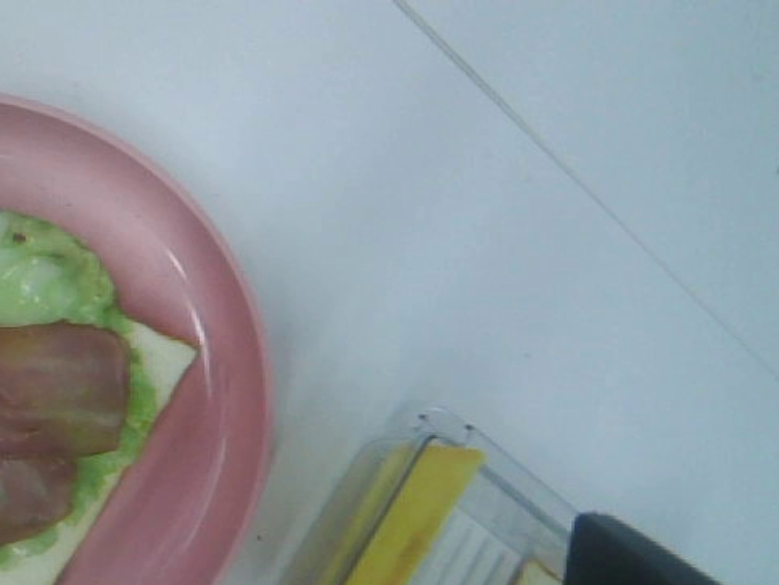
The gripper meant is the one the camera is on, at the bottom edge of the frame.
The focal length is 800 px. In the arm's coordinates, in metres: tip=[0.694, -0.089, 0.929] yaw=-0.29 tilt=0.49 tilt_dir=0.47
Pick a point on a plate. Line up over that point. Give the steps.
Plate: at (158, 548)
Where the gripper would land: (89, 438)
Error right in the image ≈ 0.029 m
Error up in the image ≈ -0.045 m
Image right, in the arm's axes = (cos(yaw), sin(yaw)) = (cos(-0.29), sin(-0.29)) = (0.958, -0.286)
Image up, in the arm's axes = (-sin(yaw), cos(yaw)) = (0.286, 0.958)
Move = error right × image right + error up × image up = 0.029 × (0.958, -0.286) + (-0.045) × (0.286, 0.958) = (0.015, -0.051) m
Target = tip + move = (0.694, -0.089) + (0.015, -0.051) = (0.709, -0.140) m
Length of the move = √(0.015² + (-0.051)²) = 0.053 m
Lined up before moving (within 0.02 m)? 0.053 ≥ 0.02, so no
